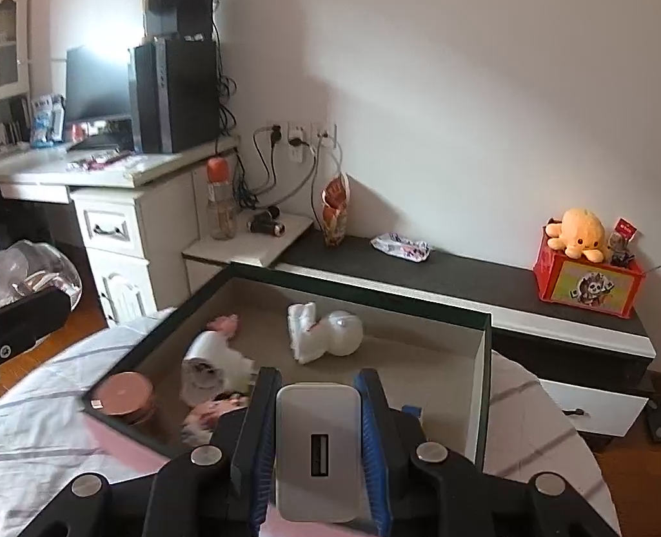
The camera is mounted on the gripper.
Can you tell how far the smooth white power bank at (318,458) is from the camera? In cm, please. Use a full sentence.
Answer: The estimated depth of the smooth white power bank at (318,458) from the camera is 9 centimeters.
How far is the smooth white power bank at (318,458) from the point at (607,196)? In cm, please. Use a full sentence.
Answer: As the crow flies, the smooth white power bank at (318,458) to the point at (607,196) is 134 centimeters.
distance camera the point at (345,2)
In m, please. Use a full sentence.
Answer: The distance between the lens and the point at (345,2) is 1.07 meters.
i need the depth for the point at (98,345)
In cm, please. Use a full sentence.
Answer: The depth of the point at (98,345) is 37 centimeters.
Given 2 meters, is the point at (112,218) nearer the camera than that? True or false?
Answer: True
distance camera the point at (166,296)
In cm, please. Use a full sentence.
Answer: The point at (166,296) is at a depth of 116 centimeters.
